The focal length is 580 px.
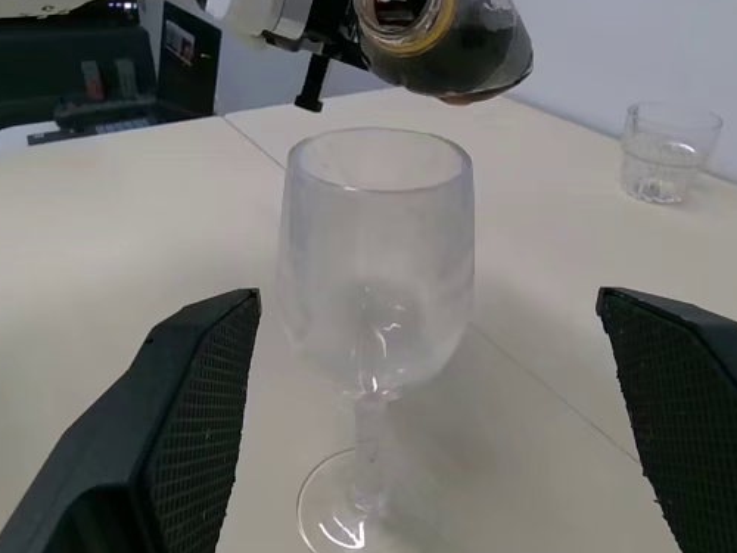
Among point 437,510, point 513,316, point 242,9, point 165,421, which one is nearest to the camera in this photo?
point 165,421

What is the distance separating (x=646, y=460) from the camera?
0.285 feet

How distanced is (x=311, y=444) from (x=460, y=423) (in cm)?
8.1

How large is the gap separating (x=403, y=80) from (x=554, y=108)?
67.2cm

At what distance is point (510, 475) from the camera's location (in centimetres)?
29.0

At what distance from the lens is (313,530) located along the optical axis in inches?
10.29

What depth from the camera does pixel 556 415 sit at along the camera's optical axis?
325 millimetres

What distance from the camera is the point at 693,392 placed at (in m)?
0.075

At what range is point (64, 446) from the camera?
0.062m

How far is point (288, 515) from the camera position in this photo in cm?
26.7

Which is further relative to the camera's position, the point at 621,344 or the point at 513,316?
the point at 513,316

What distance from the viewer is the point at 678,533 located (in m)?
0.078

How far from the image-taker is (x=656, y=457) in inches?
3.30

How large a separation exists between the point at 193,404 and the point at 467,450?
25.4 centimetres

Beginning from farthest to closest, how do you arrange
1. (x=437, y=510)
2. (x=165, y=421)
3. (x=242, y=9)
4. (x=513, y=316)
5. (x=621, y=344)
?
(x=513, y=316)
(x=437, y=510)
(x=242, y=9)
(x=621, y=344)
(x=165, y=421)

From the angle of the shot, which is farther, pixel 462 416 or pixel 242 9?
pixel 462 416

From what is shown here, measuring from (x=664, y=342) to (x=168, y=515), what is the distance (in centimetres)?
6.9

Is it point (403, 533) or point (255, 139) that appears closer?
point (403, 533)

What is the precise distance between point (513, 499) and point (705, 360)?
0.751 ft

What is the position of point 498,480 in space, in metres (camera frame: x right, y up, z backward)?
(0.064, -0.100, -0.288)

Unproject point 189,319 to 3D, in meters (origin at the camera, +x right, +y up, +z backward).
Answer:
(-0.025, -0.006, -0.082)

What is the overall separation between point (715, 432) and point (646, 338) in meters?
0.020

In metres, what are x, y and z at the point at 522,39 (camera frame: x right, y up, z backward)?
(0.048, 0.073, -0.174)
